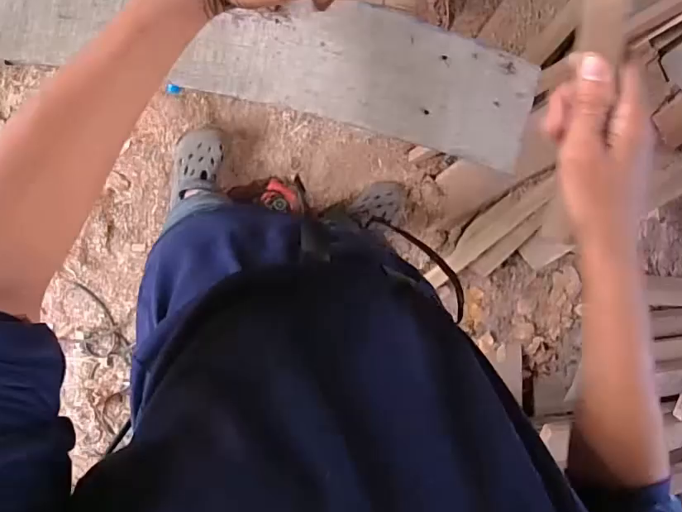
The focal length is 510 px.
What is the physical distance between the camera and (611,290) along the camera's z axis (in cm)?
31.1

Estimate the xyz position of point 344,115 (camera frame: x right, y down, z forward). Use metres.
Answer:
(0.005, -0.122, 0.434)

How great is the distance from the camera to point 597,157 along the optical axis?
0.902 feet

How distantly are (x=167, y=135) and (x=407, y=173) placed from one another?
2.130ft

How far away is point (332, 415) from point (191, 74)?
0.30m

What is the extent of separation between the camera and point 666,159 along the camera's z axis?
1.17m

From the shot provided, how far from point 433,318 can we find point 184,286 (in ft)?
0.68

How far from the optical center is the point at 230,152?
49.98 inches

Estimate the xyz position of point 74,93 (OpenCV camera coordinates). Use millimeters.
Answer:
(-151, -96, 256)

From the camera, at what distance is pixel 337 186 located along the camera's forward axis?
138.3 centimetres

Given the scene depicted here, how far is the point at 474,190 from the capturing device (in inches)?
55.84

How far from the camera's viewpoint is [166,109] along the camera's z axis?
3.827ft

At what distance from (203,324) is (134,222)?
1.06m

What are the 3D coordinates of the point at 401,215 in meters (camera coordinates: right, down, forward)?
(0.170, -0.113, 1.412)

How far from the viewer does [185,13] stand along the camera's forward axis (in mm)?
280

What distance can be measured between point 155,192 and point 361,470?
1209 mm

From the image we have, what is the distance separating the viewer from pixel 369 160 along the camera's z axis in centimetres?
136.6

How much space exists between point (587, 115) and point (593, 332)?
0.15 m
